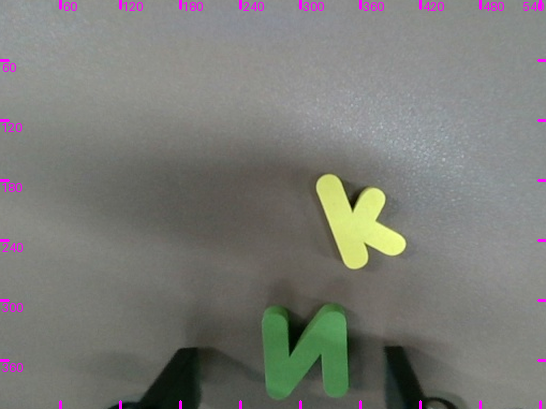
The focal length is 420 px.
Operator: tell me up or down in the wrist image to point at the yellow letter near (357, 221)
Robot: Shift up, then it points at the yellow letter near (357, 221).
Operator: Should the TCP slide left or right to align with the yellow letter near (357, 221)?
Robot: right
